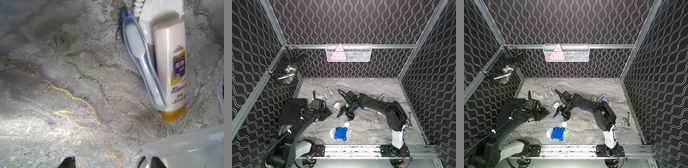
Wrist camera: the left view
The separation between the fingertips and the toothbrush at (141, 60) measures 10 cm.
